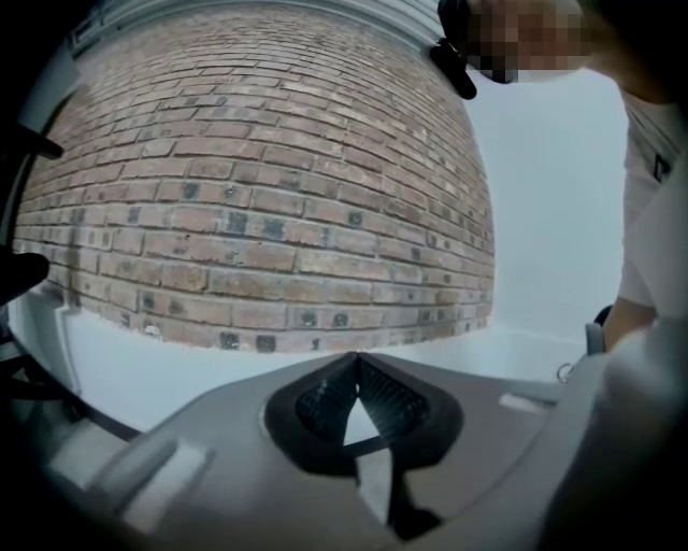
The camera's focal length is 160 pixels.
range to the brick wall at column 270, row 194 = 299 millimeters
range to pixel column 392, row 304 = 409 millimeters
range to pixel column 224, row 351 = 260 millimeters
